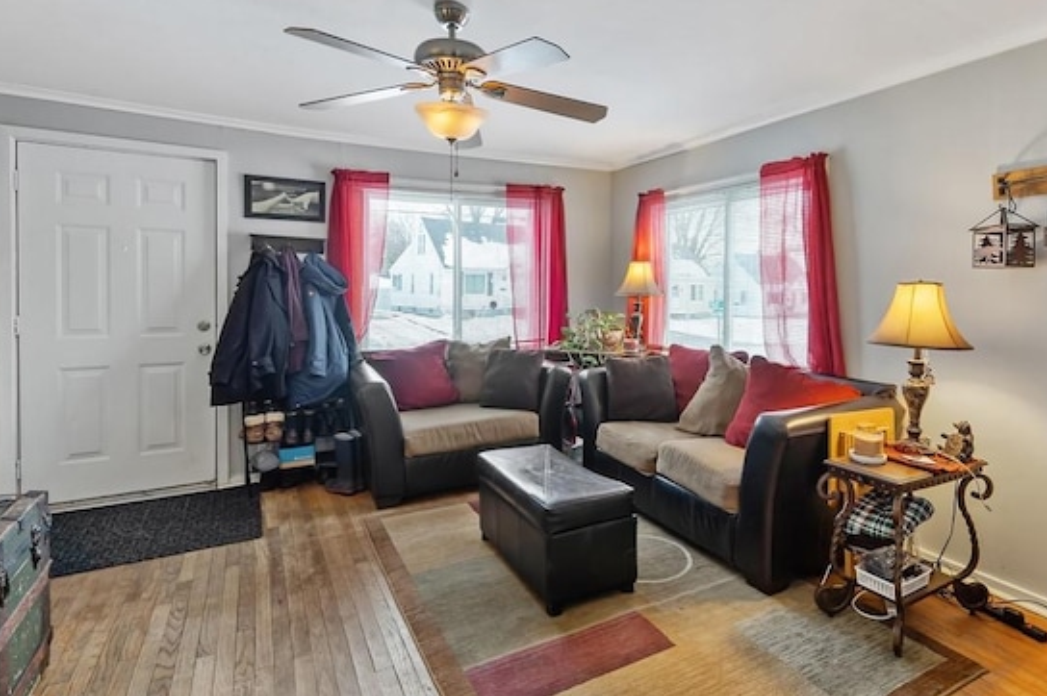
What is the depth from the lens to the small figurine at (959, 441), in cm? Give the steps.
Opposite edges: (963, 420), (963, 462)
Real span across the view ≈ 16.5 cm
Apparent span = 462 - 420 = 42 px
Focal length ≈ 590 px
Distance from the camera = focal length · real span / apparent span = 590 · 16.5 / 42 = 231.8 cm
